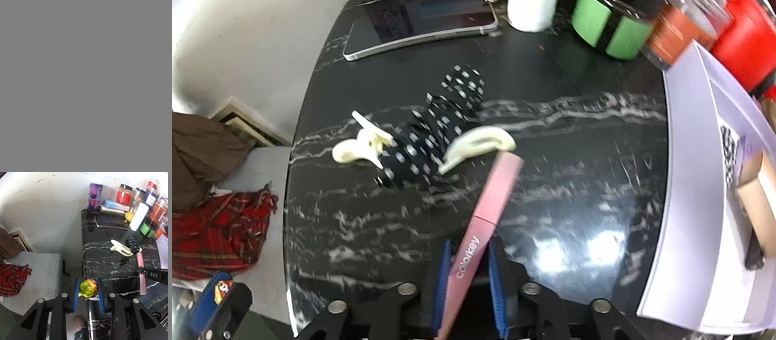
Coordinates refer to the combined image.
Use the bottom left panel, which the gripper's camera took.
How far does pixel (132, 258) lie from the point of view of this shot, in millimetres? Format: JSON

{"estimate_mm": 208}

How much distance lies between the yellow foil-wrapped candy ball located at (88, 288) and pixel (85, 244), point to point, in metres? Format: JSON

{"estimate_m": 0.15}

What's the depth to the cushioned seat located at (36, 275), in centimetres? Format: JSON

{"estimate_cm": 44}

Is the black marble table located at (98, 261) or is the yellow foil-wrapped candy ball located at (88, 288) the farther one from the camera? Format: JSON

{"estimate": "black marble table"}

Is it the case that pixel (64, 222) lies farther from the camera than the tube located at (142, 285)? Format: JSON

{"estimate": true}

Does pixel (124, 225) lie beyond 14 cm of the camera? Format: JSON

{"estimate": true}

